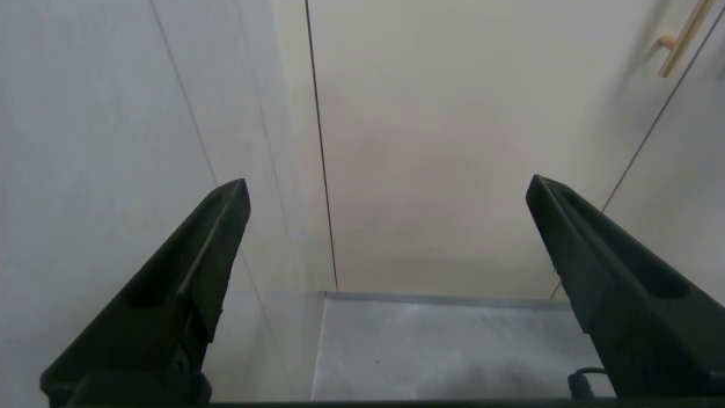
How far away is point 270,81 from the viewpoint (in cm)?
42.7

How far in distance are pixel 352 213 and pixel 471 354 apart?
0.364m

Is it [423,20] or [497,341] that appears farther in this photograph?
[497,341]

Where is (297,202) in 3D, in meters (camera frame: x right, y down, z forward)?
(-0.098, -0.003, 0.566)

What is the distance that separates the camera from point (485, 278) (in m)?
0.758

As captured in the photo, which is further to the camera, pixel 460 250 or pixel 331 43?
pixel 460 250

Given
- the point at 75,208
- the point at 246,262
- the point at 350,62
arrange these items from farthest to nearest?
the point at 350,62 > the point at 246,262 > the point at 75,208

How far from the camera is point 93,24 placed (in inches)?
6.37

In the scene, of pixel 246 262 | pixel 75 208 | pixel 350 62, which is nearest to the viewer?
pixel 75 208

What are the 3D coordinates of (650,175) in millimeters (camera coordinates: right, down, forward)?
(446, -44, 578)

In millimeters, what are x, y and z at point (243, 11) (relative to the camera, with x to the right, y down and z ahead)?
(-107, -174, 339)

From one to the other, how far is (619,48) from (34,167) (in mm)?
562

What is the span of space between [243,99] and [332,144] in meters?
0.225

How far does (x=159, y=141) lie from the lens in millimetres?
211

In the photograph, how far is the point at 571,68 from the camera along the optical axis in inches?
18.54

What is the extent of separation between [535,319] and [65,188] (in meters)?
0.830

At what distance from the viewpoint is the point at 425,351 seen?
2.374 ft

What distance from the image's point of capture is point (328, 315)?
765 mm

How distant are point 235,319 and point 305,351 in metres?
0.307

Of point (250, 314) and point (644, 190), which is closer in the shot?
point (250, 314)

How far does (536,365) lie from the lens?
0.713m

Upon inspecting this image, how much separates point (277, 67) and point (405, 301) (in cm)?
54.4

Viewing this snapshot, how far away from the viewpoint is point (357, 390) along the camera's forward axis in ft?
2.205
